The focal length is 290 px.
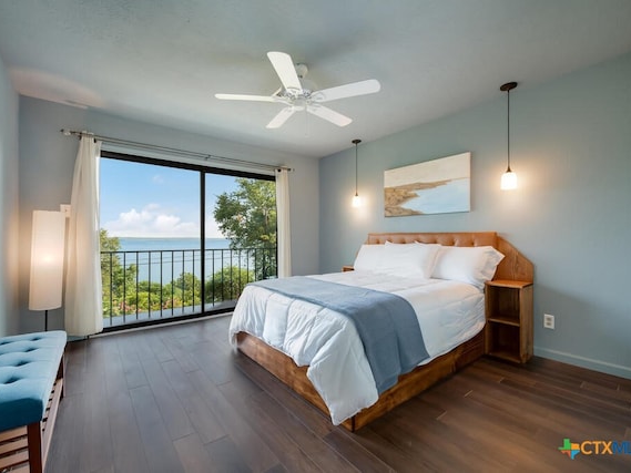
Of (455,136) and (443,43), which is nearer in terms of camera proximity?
(443,43)

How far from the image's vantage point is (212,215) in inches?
170

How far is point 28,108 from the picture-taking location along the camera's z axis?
282 cm

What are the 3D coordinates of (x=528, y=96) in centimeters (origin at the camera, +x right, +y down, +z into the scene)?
(207, -136, 287)

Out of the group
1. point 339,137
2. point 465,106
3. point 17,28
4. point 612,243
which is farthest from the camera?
point 339,137

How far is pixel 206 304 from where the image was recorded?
4706 millimetres

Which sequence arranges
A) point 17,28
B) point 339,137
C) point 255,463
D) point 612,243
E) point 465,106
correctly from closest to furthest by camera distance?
1. point 255,463
2. point 17,28
3. point 612,243
4. point 465,106
5. point 339,137

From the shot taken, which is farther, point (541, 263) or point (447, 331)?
point (541, 263)

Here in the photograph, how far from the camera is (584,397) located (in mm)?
2092

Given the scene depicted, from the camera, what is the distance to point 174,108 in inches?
122

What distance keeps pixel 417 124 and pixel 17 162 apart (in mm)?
4451

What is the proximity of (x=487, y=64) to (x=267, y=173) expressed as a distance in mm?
3102

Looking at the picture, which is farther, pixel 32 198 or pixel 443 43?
pixel 32 198

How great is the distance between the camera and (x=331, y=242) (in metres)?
5.05

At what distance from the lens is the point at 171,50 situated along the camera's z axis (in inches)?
84.3

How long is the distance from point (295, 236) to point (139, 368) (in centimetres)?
300

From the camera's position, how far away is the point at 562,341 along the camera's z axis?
2.70 metres

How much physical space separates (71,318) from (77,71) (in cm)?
242

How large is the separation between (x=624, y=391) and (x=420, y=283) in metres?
1.55

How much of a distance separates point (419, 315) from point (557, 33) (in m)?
2.22

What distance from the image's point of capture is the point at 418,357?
1.98 meters

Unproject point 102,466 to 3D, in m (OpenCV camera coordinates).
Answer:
(-1.05, 1.14, 1.37)

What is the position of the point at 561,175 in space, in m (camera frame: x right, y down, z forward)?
(2.23, -0.55, 2.69)
